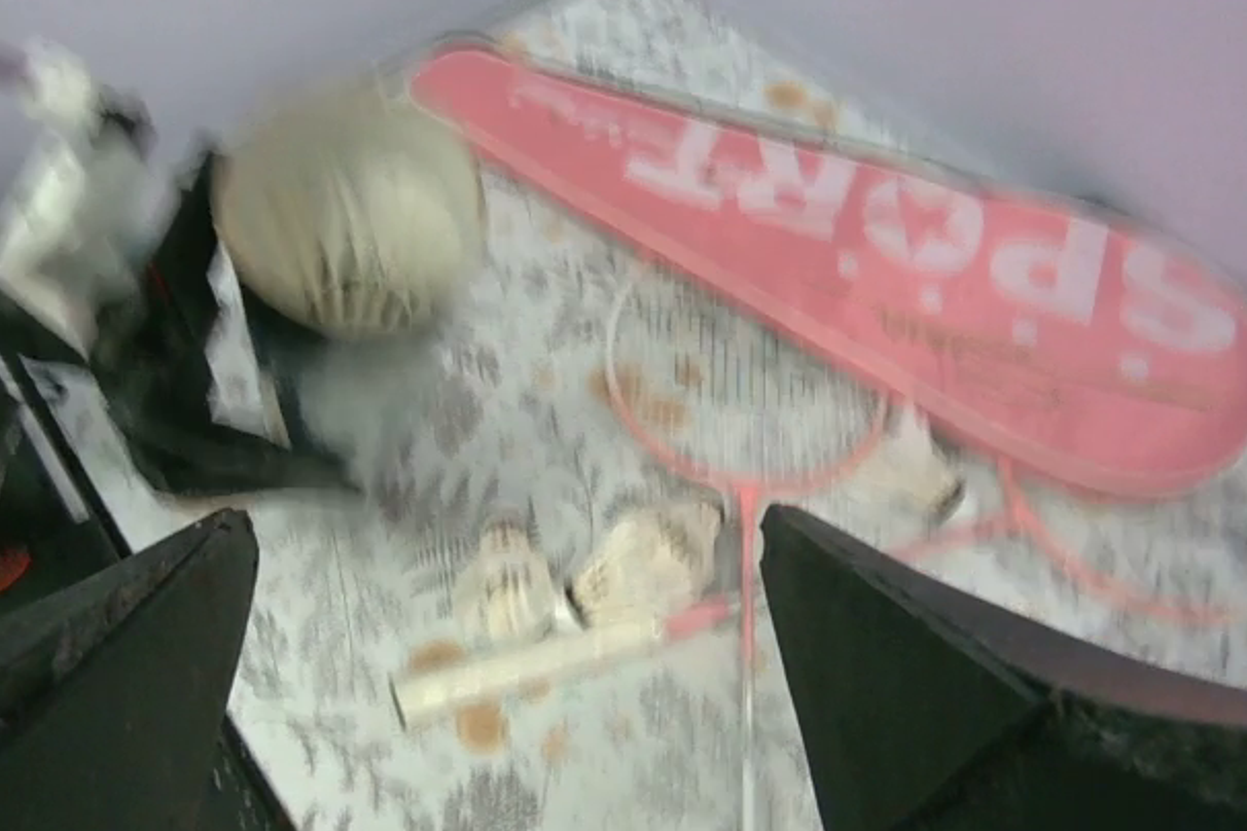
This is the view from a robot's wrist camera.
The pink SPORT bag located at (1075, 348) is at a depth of 24.3 inches.
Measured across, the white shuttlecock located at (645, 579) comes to 3.1 inches.
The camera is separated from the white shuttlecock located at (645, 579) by 20.3 inches.
